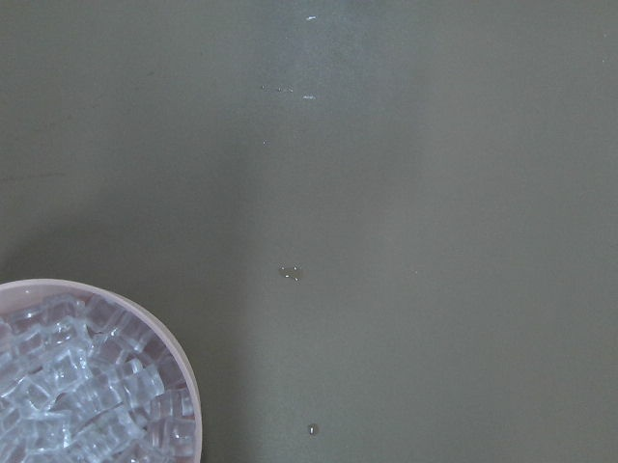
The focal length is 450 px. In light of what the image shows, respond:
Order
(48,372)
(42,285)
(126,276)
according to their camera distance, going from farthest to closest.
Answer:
(126,276) > (48,372) > (42,285)

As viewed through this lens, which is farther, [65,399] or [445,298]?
[445,298]

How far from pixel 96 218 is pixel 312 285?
7.57 inches

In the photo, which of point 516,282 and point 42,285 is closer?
point 42,285

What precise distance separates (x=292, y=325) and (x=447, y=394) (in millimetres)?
148

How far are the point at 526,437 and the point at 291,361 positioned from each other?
21.7 centimetres

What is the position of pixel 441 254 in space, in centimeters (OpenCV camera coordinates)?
(11.5, 2.1, 39.2)

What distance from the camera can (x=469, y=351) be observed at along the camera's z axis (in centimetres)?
39.0

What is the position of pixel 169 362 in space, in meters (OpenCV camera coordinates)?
(-0.102, 0.096, 0.325)

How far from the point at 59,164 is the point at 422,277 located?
0.33 m

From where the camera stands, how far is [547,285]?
395 millimetres

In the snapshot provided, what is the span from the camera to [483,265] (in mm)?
393

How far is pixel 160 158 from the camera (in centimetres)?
38.3

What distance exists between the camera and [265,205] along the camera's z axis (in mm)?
386

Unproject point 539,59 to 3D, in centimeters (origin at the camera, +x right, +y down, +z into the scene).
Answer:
(20.8, -15.5, 40.4)

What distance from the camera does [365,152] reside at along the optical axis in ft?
1.29

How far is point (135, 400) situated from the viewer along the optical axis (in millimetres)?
317

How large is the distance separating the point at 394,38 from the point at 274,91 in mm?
117

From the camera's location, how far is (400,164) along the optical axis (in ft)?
1.29

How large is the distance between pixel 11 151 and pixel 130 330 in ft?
0.64

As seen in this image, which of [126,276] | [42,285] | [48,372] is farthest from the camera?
[126,276]

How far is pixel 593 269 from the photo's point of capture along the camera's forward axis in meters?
0.40

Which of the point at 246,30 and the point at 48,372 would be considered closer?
the point at 48,372
